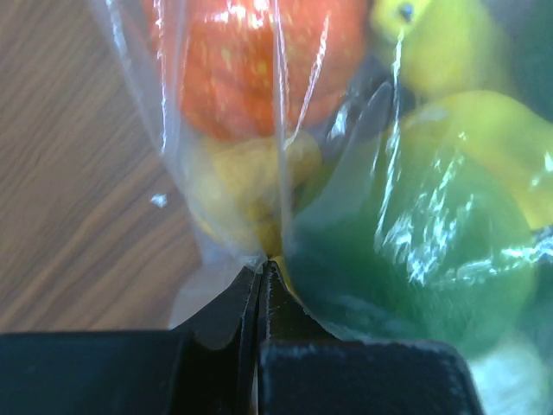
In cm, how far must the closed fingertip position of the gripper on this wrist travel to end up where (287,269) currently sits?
1.2

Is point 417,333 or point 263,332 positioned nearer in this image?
point 263,332

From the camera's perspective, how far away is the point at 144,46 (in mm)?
157

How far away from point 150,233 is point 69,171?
0.177 ft

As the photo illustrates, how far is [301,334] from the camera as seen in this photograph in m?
0.075

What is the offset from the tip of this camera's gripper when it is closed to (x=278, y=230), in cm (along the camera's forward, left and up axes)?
(1.7, -0.6, 1.5)

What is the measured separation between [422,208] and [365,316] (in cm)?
5.3

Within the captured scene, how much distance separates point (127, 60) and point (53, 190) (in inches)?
3.38

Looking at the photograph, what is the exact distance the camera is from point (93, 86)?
0.165 m

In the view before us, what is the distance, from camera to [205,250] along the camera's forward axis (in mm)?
198

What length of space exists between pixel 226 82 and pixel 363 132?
0.068 metres

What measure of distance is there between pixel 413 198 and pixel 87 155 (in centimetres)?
16.6

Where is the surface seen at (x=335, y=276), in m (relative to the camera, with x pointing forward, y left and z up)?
(0.148, -0.024, -0.029)

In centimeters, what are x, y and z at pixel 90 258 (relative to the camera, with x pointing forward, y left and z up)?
(20.3, 11.6, -2.9)

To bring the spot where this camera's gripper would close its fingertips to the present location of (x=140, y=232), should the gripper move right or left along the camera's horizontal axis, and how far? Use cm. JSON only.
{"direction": "left", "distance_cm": 7.4}

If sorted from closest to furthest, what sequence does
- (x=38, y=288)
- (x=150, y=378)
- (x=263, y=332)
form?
1. (x=150, y=378)
2. (x=263, y=332)
3. (x=38, y=288)

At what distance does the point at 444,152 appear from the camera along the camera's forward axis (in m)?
0.144

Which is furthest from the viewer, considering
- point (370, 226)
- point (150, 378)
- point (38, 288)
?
point (38, 288)

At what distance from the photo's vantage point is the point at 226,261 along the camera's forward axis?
0.654ft

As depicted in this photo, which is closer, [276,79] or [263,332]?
[263,332]

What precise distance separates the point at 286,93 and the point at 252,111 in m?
0.018

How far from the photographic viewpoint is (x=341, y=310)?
0.490 ft

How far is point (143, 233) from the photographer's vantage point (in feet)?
0.640

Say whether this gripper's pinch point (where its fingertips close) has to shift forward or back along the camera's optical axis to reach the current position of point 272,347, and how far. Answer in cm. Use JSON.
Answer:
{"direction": "back", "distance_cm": 11.4}

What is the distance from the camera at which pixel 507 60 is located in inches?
5.93

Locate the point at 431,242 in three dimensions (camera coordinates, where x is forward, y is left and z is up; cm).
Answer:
(14.5, -6.5, -1.4)
